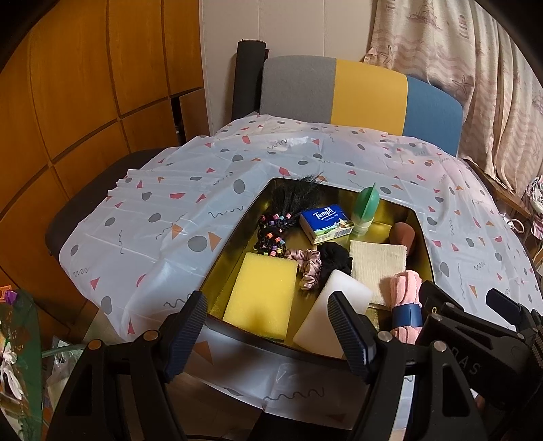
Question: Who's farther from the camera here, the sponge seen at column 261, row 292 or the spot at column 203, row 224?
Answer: The spot at column 203, row 224 is farther.

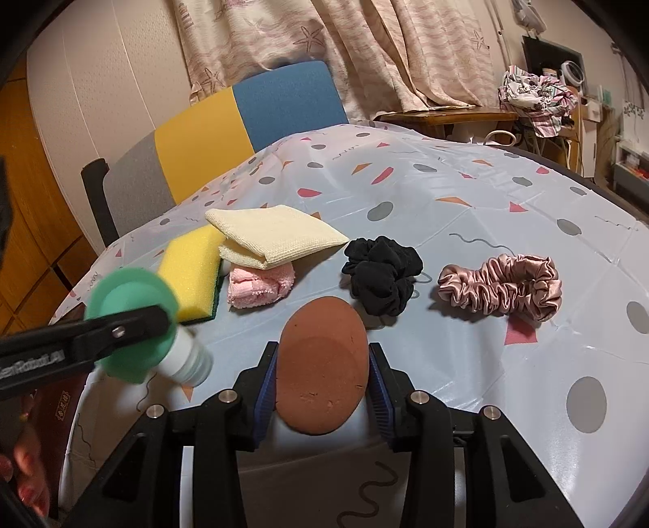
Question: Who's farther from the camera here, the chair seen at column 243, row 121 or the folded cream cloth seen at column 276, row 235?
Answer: The chair is farther.

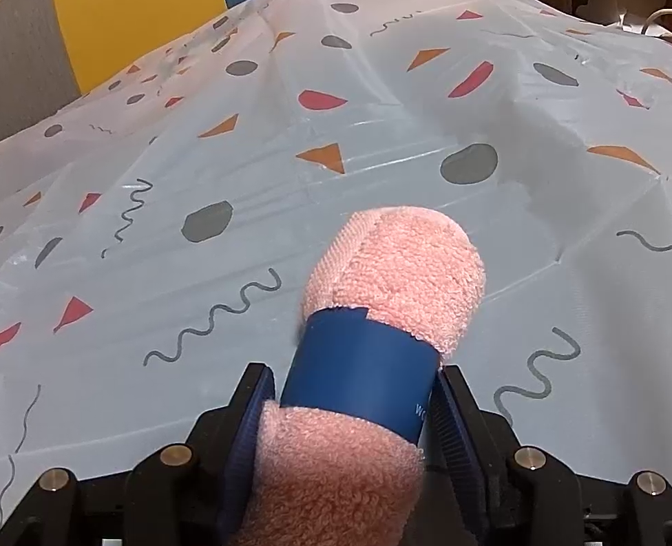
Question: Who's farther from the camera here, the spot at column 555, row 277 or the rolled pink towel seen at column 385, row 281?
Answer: The spot at column 555, row 277 is farther.

